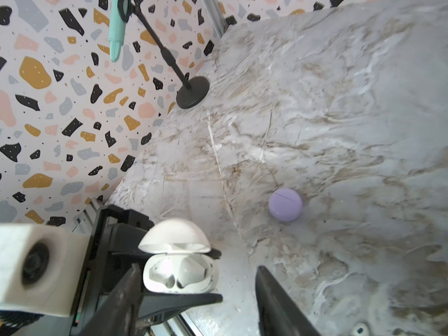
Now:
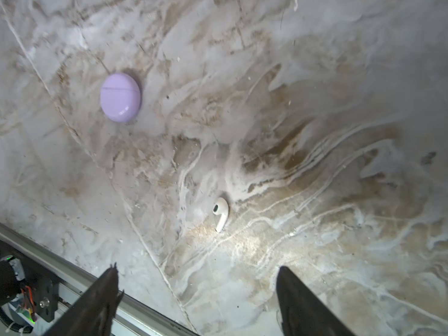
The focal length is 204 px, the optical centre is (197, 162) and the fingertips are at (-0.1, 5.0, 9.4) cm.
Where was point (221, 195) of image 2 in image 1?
[362, 322]
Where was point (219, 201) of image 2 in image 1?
[364, 327]
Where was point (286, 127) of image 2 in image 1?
[444, 297]
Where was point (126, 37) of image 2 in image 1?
[299, 169]
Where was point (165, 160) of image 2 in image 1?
[308, 265]
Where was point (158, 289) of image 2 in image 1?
out of view
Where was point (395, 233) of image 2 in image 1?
out of view
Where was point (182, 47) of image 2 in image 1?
[347, 196]
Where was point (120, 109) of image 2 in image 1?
[285, 212]
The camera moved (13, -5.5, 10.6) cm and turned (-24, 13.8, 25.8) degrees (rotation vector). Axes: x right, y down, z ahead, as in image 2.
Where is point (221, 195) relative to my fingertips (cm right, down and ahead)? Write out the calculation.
Match in image 1: (362, 322)
Lens distortion: small
Corrected for the turn = (362, 322) rotated by (24, -13.8, -25.8) degrees = (301, 151)
Parallax in x = 301 - 221 = 80 px
Pixels from centre = 301 - 197 = 104 px
Depth = (focal length * move right - pixels from centre * move ahead) / parallax = (204 * 13 - 104 * 10.6) / 80 = (2652 - 1102.4) / 80 = 1549.6 / 80 = 19.4 cm
Right of the camera ≈ 2.2 cm
Down from the camera ≈ 3.0 cm
Offset = (right, down, depth) - fingertips = (2.2, 3.0, 19.4) - (-0.1, 5.0, 9.4) = (2.3, -2.0, 10.0) cm
If I closed now, would that point be between the fingertips? no
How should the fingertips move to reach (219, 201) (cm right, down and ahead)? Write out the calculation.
Match in image 1: (364, 327)
Lens distortion: small
Corrected for the turn = (364, 327) rotated by (24, -13.8, -25.8) degrees = (303, 153)
Parallax in x = 303 - 219 = 84 px
Pixels from centre = 303 - 197 = 106 px
Depth = (focal length * move right - pixels from centre * move ahead) / parallax = (204 * 13 - 106 * 10.6) / 84 = (2652 - 1123.6) / 84 = 1528.4 / 84 = 18.2 cm
Right of the camera ≈ 2.0 cm
Down from the camera ≈ 3.3 cm
Offset = (right, down, depth) - fingertips = (2.0, 3.3, 18.2) - (-0.1, 5.0, 9.4) = (2.1, -1.7, 8.8) cm
If I closed now, would that point be between the fingertips? no
